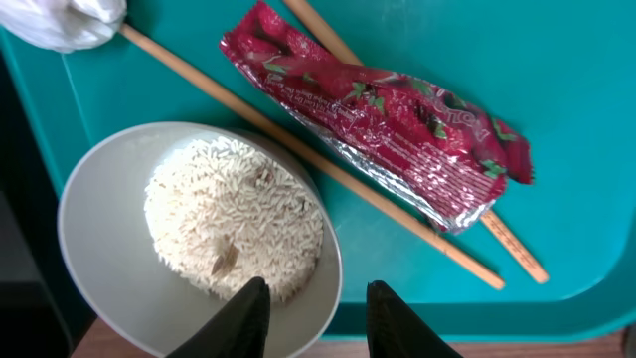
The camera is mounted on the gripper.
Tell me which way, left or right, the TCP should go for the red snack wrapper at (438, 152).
Right

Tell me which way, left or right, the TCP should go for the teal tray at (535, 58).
Right

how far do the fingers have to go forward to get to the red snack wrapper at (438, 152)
About 5 cm

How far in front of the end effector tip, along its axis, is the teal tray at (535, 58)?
About 7 cm

